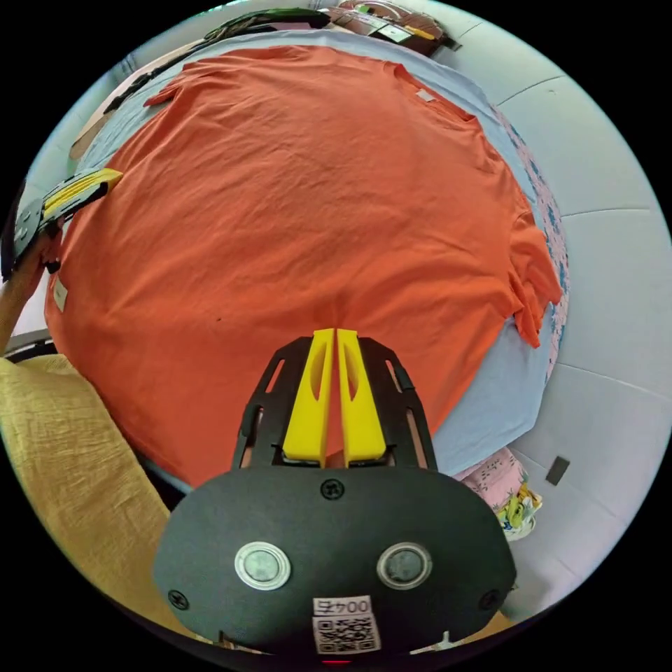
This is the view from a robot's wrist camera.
Query: Determine whether the point at [331, 165] is positioned farther from the camera than the point at [501, 341].
Result: no
Query: Let me know whether the point at [488, 426] is farther from the camera than 50 centimeters.
Result: no
Query: Which is closest to the camera between the point at [325, 262] and the point at [486, 292]?
Result: point at [325, 262]
Query: Which is further into the scene, the point at [379, 181] or the point at [257, 408]?
Result: point at [379, 181]
